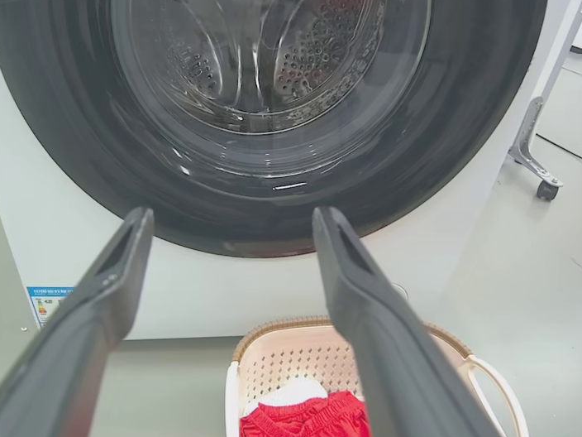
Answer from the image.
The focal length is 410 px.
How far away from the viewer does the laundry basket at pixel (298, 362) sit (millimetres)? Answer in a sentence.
The distance between the lens and the laundry basket at pixel (298, 362) is 528 mm.

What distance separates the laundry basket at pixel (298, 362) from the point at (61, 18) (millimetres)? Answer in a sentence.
The actual distance between the laundry basket at pixel (298, 362) and the point at (61, 18) is close to 463 mm.

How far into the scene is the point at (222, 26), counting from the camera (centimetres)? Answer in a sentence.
The camera is separated from the point at (222, 26) by 39.7 cm.

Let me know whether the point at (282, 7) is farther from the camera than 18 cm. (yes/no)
yes

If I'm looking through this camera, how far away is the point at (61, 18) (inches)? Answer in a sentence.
The depth of the point at (61, 18) is 12.3 in.

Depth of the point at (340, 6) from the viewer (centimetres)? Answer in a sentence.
In camera coordinates, the point at (340, 6) has a depth of 41.0 cm.

